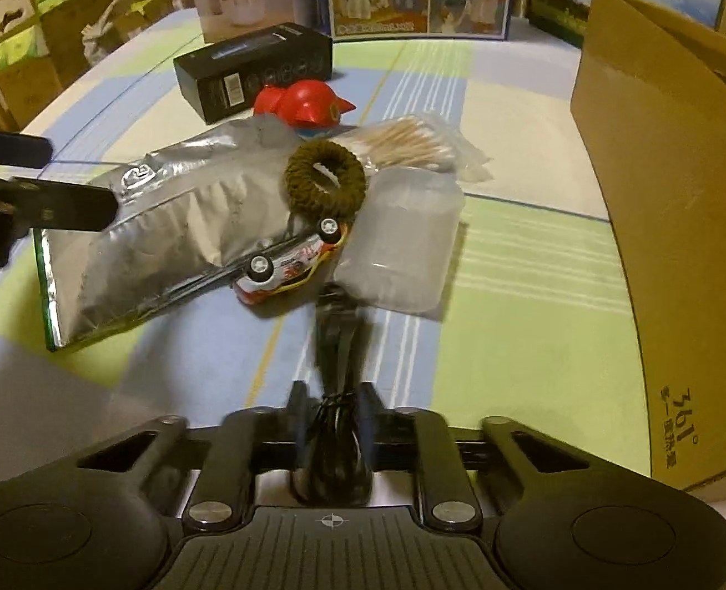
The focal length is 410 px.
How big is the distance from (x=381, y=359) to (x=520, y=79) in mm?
341

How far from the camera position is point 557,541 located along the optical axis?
4.8 cm

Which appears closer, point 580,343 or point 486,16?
point 580,343

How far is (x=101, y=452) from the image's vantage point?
6.7 cm

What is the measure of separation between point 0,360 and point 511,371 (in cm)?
28.9

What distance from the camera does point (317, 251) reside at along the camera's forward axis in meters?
0.196

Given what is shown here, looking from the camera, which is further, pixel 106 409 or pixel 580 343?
pixel 580 343

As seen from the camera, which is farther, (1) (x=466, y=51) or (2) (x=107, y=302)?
(1) (x=466, y=51)

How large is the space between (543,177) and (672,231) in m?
0.122

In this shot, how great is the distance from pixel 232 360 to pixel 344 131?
7.74 inches

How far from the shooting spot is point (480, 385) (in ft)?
0.587

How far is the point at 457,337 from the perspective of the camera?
0.638 feet

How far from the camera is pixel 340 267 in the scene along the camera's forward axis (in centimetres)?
19.8

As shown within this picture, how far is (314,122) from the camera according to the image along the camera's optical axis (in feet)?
0.847

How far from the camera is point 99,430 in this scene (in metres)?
0.161

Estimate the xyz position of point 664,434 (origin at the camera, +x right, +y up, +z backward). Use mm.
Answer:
(136, -62, -142)

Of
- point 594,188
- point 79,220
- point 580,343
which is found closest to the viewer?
point 79,220

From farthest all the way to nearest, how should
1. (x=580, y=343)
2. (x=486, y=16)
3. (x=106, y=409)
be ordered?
(x=486, y=16) > (x=580, y=343) > (x=106, y=409)

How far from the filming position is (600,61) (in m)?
0.242

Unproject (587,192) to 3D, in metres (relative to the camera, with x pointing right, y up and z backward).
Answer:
(0.161, 0.072, -0.260)

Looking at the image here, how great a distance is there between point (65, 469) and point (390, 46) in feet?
1.555

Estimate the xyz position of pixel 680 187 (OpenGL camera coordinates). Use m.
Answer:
(0.152, 0.050, -0.150)

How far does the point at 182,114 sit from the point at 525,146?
0.298m
